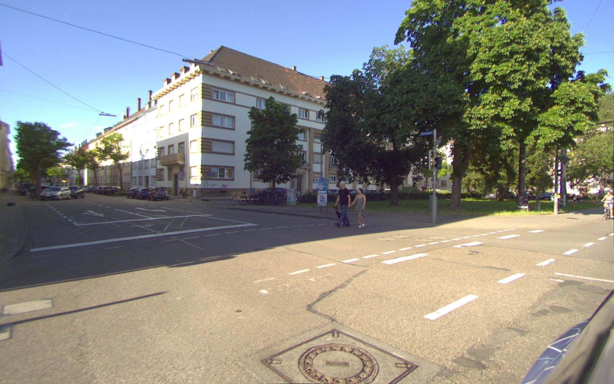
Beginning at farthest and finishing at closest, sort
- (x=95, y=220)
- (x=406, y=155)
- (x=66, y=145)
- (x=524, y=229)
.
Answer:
(x=66, y=145) → (x=406, y=155) → (x=95, y=220) → (x=524, y=229)

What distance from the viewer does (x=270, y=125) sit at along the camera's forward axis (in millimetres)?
27377

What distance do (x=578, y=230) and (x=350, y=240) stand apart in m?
9.57

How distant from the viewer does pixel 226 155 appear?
3979 centimetres

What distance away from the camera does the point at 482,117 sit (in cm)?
1555

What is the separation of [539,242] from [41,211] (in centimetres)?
2521

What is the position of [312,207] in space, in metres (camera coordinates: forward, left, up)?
(21.31, -0.66, -1.25)

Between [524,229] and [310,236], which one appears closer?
[310,236]

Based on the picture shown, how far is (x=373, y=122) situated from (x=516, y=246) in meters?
12.6

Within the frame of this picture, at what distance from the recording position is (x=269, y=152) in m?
28.4

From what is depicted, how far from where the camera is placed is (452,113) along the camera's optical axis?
19611mm

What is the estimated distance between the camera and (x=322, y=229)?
11312 millimetres

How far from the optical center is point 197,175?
38.2 meters

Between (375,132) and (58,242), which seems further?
(375,132)

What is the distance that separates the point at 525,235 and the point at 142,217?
630 inches

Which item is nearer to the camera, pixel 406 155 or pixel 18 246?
pixel 18 246

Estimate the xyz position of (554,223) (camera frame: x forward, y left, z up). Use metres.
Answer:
(14.12, -11.17, -1.50)

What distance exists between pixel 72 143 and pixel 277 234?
166 ft

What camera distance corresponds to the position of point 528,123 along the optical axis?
1688cm

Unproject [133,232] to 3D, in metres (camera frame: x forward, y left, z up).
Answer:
(10.89, 5.80, -1.45)

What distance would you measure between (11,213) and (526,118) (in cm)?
2805

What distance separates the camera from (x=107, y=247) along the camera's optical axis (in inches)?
331

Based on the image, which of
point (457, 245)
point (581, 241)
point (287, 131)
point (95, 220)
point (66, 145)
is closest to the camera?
point (457, 245)
